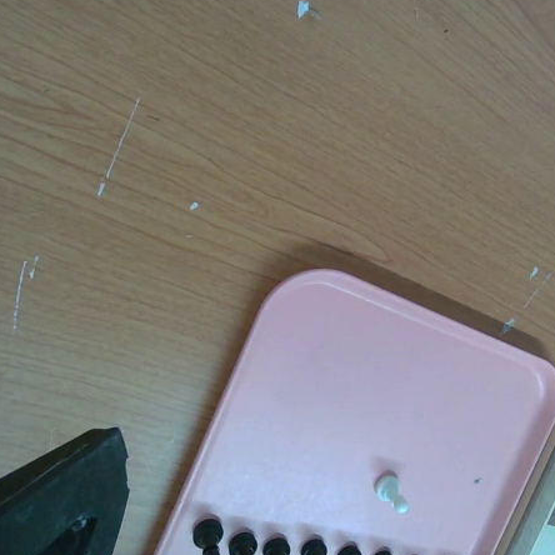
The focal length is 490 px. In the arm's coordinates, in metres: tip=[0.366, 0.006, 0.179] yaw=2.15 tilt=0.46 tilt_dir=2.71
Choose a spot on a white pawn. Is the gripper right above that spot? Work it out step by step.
White pawn: at (388, 488)
Going straight down, the gripper lands at: (225, 294)
Offset right in the picture: about 0.088 m
Offset up in the picture: about -0.127 m
Picture right, in the arm's axes = (cos(yaw), sin(yaw)) = (cos(2.15), sin(2.15)) = (-0.547, 0.837)
Picture up, in the arm's axes = (-sin(yaw), cos(yaw)) = (-0.837, -0.547)
Move = offset right * picture right + offset up * picture up = 0.088 * (-0.547, 0.837) + (-0.127) * (-0.837, -0.547) = (0.058, 0.143) m
Goal = tip + move = (0.366, 0.006) + (0.058, 0.143) = (0.424, 0.149) m
Distance to move = sqrt(0.058^2 + 0.143^2) = 0.154 m
Lined up (within 0.02 m)? 0.154 >= 0.02, so no
